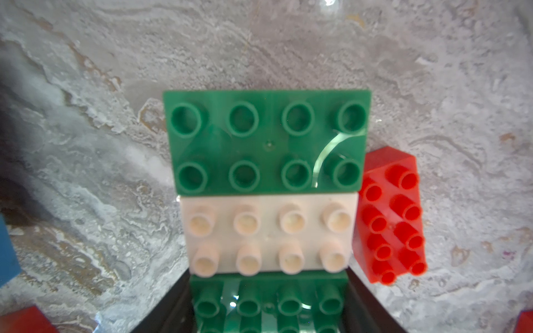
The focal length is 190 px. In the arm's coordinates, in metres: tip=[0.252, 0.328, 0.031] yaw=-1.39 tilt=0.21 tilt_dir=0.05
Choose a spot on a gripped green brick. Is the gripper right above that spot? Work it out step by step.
Gripped green brick: at (273, 301)
Spot straight below the gripper: (268, 269)
Offset right in the picture ≈ 0.002 m
Offset up in the picture ≈ 0.005 m, ignoring height (the point only appears below the landing spot because of the viewpoint)
Picture right, in the arm's axes = (cos(yaw), sin(yaw)) = (cos(-1.39), sin(-1.39)) = (0.180, -0.984)
Picture up, in the arm's axes = (-sin(yaw), cos(yaw)) = (0.984, 0.180)
Move = offset right × picture right + offset up × picture up = 0.002 × (0.180, -0.984) + 0.005 × (0.984, 0.180) = (0.005, -0.001) m
Target = tip + move = (0.252, 0.328) + (0.005, -0.001) = (0.257, 0.327) m
Distance to move = √(0.005² + (-0.001)²) = 0.005 m
Lined up (within 0.02 m)? 0.005 < 0.02, so yes
